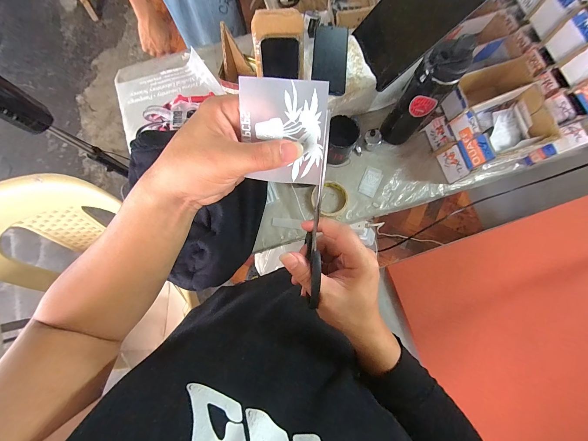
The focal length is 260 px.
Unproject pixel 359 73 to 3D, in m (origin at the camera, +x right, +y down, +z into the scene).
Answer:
(0.152, -0.343, 0.603)

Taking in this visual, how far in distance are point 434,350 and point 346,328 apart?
31.9cm

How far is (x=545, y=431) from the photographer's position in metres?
0.46

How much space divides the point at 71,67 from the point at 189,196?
2396 mm

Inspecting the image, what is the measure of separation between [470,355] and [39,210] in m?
1.05

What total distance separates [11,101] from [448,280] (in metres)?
1.09

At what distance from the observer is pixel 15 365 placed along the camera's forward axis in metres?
0.22

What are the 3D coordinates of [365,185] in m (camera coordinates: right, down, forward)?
(0.188, -0.090, 0.677)

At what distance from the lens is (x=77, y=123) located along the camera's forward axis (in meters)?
1.74

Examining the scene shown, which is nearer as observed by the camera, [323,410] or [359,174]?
[323,410]

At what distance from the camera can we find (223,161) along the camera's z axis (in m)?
0.19

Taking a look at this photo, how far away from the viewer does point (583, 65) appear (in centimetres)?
51.2

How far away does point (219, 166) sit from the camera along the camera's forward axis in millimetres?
193

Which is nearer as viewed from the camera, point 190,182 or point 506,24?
point 190,182

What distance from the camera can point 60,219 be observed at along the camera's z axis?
728 millimetres

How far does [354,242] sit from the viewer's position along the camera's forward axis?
0.25 metres

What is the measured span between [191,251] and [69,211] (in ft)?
1.53

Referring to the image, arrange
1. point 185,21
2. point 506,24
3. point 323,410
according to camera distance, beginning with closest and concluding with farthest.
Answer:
point 323,410, point 506,24, point 185,21

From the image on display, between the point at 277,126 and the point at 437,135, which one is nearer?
the point at 277,126

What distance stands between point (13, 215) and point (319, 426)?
885mm

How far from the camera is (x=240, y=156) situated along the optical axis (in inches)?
7.61

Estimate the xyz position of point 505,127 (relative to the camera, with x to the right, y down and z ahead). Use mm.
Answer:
(483, -212, 591)

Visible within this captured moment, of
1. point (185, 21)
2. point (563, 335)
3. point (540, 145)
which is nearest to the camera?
point (563, 335)
